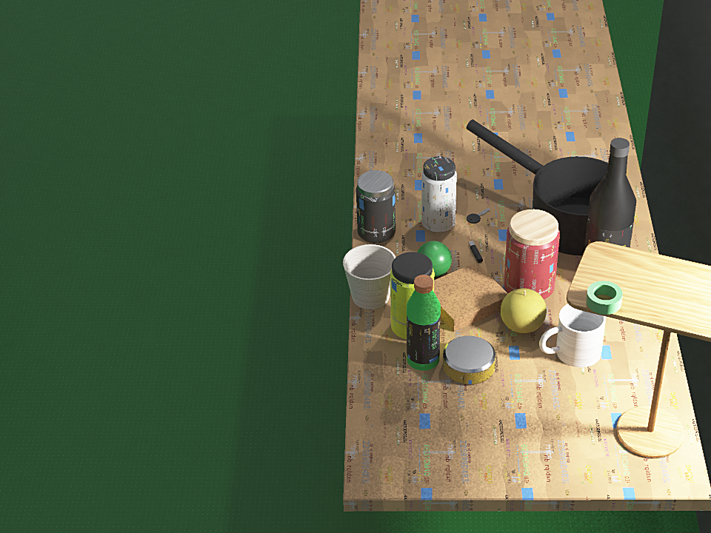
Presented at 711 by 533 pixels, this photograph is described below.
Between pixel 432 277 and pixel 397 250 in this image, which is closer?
pixel 432 277

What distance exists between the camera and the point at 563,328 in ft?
7.21

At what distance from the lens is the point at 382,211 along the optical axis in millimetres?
2425

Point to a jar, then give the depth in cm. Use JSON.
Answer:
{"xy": [375, 206], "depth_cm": 241.6}

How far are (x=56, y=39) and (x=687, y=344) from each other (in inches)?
98.07

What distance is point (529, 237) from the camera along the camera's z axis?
7.409 feet

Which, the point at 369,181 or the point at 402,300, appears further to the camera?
the point at 369,181

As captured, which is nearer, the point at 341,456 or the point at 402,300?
the point at 402,300

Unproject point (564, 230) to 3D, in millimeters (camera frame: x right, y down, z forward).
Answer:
(368, -63, 2408)

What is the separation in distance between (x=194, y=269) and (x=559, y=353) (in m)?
1.66

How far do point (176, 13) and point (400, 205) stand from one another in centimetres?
238.7

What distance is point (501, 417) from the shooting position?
2154 millimetres

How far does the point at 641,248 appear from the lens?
244.8cm

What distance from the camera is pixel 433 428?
2.14 meters

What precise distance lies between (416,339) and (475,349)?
103mm

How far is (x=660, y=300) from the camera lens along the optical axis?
6.280 ft

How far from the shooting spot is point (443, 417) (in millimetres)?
2157

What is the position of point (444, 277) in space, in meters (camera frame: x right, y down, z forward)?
(0.154, 0.020, 2.364)

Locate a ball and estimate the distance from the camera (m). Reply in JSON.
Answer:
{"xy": [437, 256], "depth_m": 2.363}
